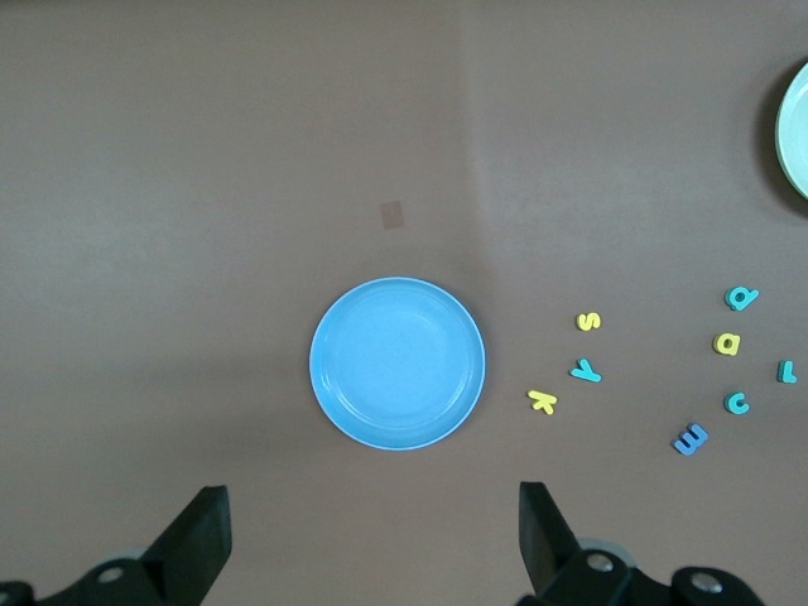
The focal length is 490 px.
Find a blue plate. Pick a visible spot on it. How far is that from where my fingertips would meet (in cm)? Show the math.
Where the fingertips would meet: pixel (377, 493), depth ≈ 16.4 cm
Blue plate: pixel (398, 365), depth ≈ 56.7 cm
Ahead = object depth − fingertip depth = 56.7 − 16.4 = 40.3 cm
Right of the fingertips ≈ -0.1 cm
Down from the fingertips ≈ 0.4 cm
Straight-line distance = √(ahead² + right² + down²) = √(40.3² + (-0.1)² + 0.4²) = 40.3 cm
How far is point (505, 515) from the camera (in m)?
0.585
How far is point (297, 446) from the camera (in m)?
0.580
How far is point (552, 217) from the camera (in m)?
0.560
